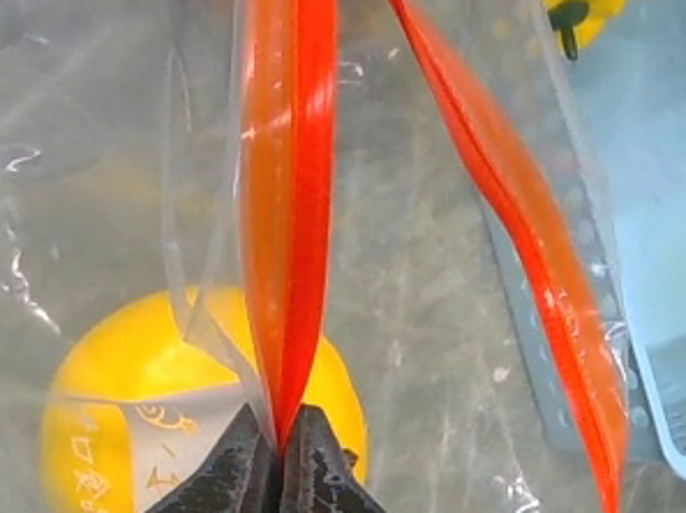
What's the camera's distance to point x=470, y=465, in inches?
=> 15.4 in.
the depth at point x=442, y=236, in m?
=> 0.406 m.
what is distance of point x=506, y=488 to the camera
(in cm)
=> 39.6 cm.
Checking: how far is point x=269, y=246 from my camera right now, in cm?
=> 12.2 cm.
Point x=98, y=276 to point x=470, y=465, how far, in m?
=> 0.177 m.
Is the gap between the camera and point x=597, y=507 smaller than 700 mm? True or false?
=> True.
